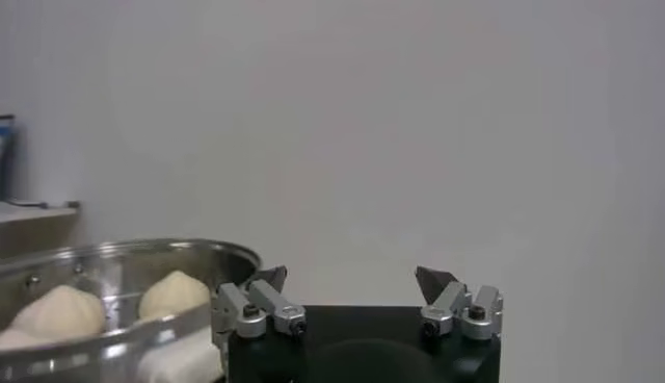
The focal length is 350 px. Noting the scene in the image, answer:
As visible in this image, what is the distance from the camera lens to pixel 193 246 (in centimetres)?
46.3

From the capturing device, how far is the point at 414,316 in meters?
0.164

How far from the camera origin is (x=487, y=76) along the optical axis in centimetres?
42.3

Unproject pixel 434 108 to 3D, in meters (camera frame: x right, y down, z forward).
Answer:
(0.131, -0.115, 0.457)

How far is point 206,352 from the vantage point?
24.0 cm

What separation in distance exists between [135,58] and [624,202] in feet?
2.962

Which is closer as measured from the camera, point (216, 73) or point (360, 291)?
point (360, 291)

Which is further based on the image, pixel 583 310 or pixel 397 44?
pixel 397 44

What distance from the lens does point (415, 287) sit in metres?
0.489

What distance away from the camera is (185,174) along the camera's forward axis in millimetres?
707

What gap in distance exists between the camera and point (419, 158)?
47.3cm

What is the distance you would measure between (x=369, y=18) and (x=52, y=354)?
1.640 feet

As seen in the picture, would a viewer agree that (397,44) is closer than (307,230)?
Yes

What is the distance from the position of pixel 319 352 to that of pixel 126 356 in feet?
0.516

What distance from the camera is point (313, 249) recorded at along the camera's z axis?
0.569 metres

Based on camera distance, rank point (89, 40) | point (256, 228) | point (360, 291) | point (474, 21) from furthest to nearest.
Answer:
point (89, 40)
point (256, 228)
point (360, 291)
point (474, 21)

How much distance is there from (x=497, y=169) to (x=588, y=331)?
21.3cm

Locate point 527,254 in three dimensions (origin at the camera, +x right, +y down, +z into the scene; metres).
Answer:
(0.233, 0.072, 0.418)

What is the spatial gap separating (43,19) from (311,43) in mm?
865

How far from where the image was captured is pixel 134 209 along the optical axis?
79.6 cm

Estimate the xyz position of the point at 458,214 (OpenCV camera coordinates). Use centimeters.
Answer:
(16.1, 2.5, 45.3)

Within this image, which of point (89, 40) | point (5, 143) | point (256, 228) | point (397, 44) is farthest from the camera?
point (5, 143)

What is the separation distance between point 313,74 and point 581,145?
37.7 cm
